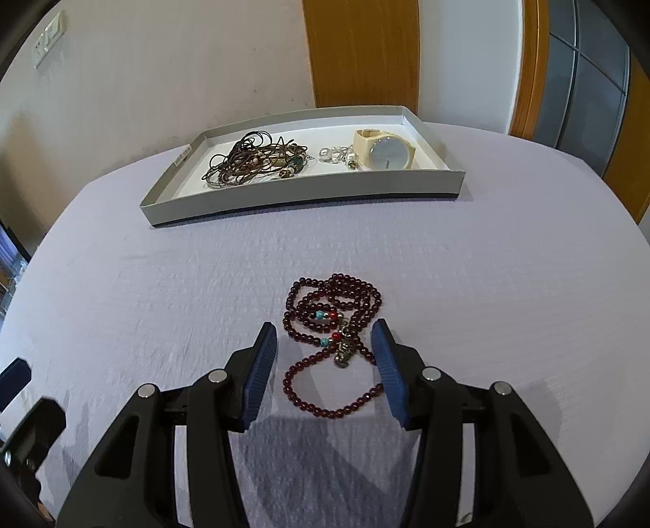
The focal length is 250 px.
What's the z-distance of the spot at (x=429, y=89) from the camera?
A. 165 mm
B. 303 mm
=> B.
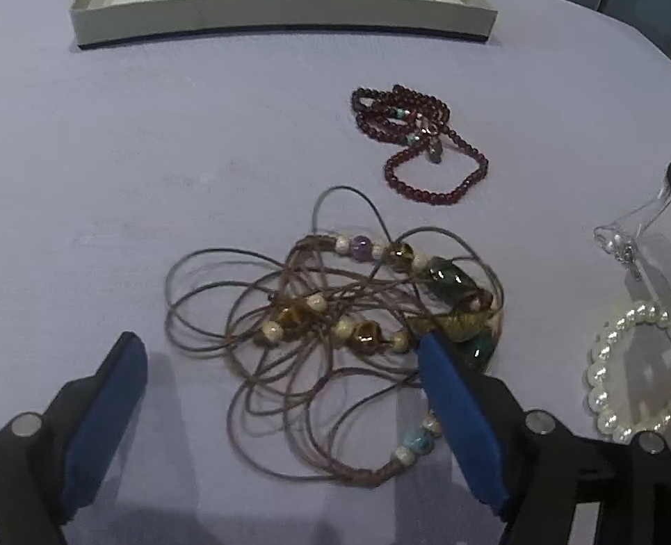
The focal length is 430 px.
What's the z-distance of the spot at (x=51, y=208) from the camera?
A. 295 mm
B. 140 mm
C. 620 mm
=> B.
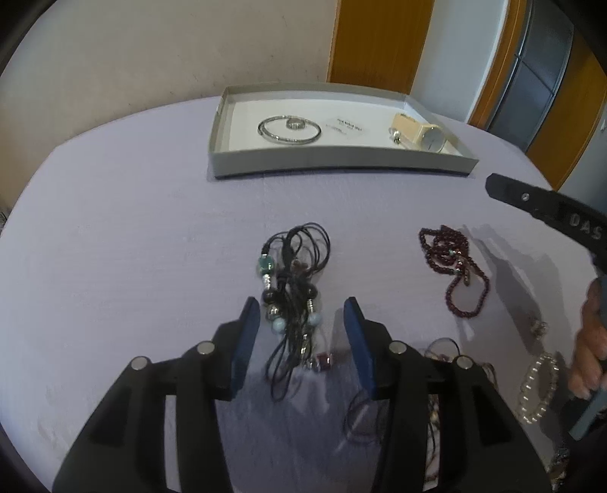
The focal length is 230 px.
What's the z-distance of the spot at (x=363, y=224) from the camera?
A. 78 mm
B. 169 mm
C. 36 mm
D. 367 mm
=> B.
